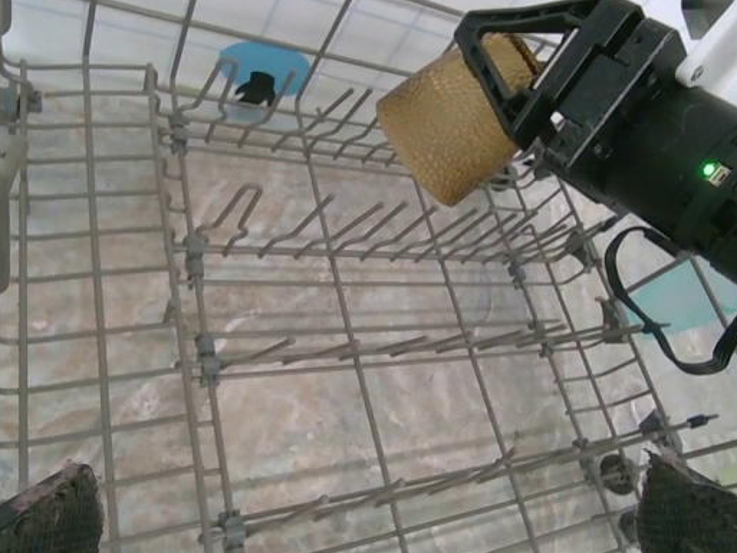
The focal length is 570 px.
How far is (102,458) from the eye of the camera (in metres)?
0.33

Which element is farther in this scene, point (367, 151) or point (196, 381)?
point (367, 151)

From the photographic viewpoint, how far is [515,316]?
1.854 ft

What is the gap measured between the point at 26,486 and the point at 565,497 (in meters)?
0.41

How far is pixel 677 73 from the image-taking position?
0.758ft

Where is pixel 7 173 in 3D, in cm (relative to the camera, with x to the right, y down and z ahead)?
(-9.1, -2.6, 14.2)

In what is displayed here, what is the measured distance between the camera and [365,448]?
414 mm

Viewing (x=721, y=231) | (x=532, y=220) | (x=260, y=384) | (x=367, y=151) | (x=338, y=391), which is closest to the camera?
(x=721, y=231)

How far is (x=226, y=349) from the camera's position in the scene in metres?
0.40

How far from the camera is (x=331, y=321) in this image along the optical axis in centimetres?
45.8

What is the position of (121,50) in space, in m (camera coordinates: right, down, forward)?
(-0.210, -0.192, 0.481)

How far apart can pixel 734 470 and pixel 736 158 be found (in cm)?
54.1

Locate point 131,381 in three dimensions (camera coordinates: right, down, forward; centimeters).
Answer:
(-15.4, 6.8, 36.1)

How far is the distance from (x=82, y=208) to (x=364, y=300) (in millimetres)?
229

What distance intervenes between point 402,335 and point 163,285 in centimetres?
20.0

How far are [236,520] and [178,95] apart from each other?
0.37 meters

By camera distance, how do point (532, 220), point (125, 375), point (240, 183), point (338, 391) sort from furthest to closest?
point (532, 220) > point (240, 183) > point (338, 391) > point (125, 375)

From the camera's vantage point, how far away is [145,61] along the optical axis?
1.623ft

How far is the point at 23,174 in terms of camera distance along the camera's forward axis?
15.48 inches

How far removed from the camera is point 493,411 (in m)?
0.49

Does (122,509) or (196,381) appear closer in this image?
(122,509)

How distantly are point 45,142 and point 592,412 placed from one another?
533mm

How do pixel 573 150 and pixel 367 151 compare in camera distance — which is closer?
pixel 573 150
